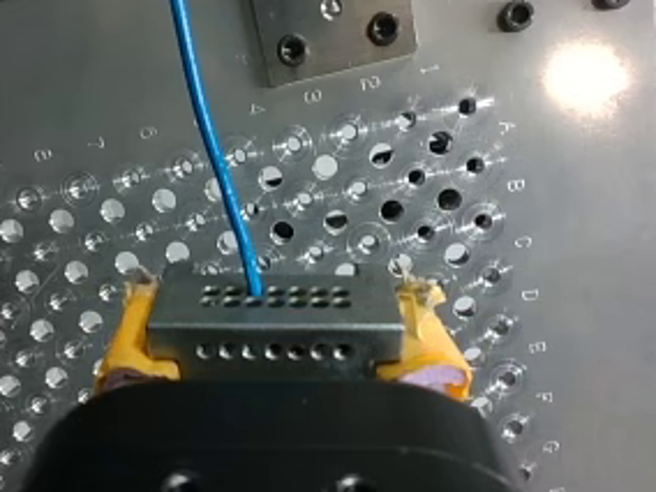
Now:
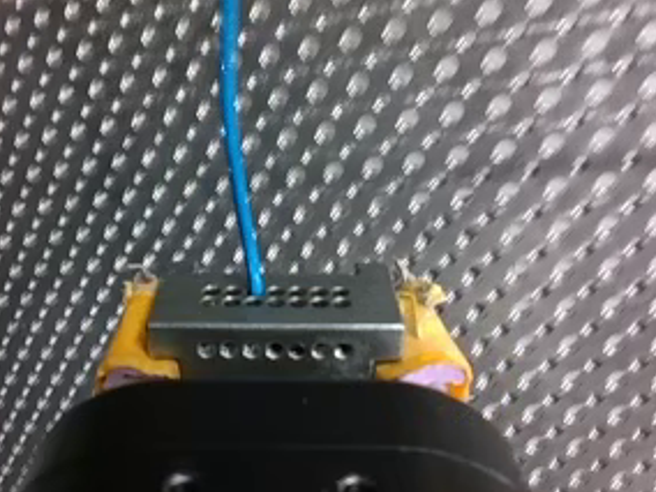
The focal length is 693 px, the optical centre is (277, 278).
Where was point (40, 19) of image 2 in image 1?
out of view
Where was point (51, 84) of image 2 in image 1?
out of view
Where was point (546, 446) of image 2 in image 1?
out of view
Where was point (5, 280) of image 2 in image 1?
out of view
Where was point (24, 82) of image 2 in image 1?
out of view
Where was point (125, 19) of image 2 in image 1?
out of view
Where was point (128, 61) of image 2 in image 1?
out of view
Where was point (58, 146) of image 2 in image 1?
out of view
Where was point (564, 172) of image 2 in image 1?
out of view
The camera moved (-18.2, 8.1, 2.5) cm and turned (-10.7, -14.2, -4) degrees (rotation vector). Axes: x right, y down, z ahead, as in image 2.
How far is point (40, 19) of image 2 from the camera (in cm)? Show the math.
In image 1: out of view, so can't triangulate
Depth ≈ 36.7 cm
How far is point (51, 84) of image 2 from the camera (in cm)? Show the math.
In image 1: out of view, so can't triangulate
Depth ≈ 38.0 cm
